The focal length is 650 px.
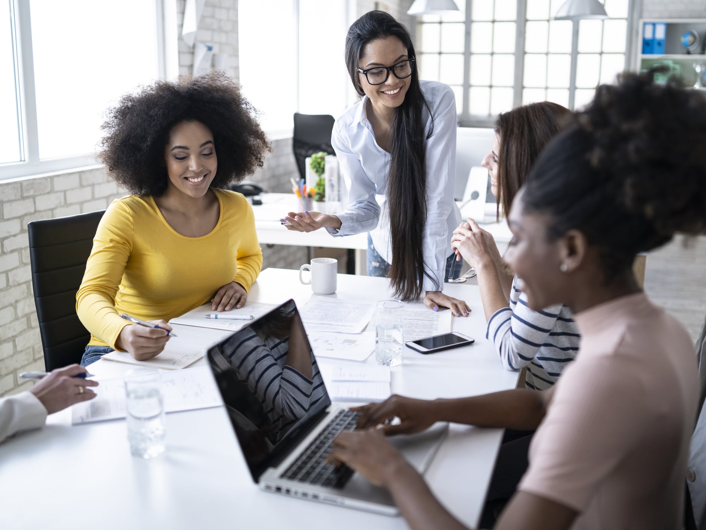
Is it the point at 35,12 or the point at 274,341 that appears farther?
the point at 35,12

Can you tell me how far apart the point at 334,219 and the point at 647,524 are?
1460mm

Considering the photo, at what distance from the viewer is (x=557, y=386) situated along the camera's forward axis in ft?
2.83

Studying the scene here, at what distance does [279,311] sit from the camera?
4.00 feet

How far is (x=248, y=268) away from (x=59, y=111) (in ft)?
4.76

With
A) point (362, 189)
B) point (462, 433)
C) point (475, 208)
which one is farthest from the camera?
point (475, 208)

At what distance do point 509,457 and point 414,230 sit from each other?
2.87 ft

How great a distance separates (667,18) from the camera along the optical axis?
6931 millimetres

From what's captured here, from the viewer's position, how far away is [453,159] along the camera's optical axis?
2132 millimetres

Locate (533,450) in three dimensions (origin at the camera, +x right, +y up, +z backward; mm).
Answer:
(220, -227, -796)

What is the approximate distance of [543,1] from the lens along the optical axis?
756 centimetres

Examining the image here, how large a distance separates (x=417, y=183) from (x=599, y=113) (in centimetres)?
132

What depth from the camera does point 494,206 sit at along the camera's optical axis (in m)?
3.34

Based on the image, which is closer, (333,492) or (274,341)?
(333,492)

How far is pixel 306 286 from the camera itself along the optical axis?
2.10 m

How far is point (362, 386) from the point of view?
1.34m

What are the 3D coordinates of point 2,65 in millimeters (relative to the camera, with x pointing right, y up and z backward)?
(-1377, 783, -2591)

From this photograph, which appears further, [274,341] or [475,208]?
[475,208]

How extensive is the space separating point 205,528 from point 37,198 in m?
2.17

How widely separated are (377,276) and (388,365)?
39.0 inches

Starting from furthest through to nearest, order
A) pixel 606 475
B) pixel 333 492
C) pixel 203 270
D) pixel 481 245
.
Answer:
pixel 203 270
pixel 481 245
pixel 333 492
pixel 606 475

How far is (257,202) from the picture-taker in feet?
11.5

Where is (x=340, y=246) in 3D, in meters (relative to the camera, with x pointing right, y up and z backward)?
(-0.06, 0.09, -3.06)
